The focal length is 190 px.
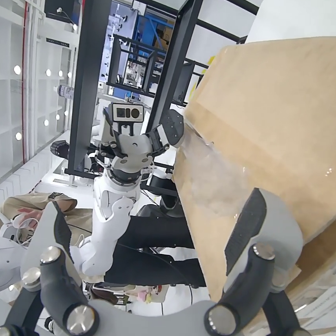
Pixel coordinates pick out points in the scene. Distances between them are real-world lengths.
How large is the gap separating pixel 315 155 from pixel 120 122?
32.4 centimetres

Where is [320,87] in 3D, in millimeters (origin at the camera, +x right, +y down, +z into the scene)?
(102, -54, 127)

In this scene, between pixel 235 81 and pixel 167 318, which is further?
pixel 235 81

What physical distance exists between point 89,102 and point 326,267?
89.5 centimetres

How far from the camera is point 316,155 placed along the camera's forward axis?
114 mm

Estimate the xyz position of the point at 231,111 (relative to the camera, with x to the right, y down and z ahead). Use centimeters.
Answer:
(7.3, -6.4, 22.4)

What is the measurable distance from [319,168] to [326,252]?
4.9cm

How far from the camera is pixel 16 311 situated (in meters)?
0.06

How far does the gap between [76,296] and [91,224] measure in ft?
2.79

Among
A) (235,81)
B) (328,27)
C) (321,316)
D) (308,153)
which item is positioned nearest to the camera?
(308,153)

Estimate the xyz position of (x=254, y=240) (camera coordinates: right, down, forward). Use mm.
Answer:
(35, 30, 76)

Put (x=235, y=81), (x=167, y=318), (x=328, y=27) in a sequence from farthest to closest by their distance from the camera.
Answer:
1. (x=328, y=27)
2. (x=235, y=81)
3. (x=167, y=318)

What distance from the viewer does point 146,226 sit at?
33.09 inches

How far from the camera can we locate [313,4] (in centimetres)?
34.6

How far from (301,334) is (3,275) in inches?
23.83

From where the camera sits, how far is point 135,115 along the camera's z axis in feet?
1.25

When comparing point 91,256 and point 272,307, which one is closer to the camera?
point 272,307

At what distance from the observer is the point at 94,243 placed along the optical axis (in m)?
0.53

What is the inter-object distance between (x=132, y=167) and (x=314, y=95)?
0.907 feet

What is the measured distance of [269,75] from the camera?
0.18m

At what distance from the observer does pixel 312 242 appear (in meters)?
0.12

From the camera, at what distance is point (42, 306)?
6.6 cm

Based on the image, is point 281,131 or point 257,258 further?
point 281,131
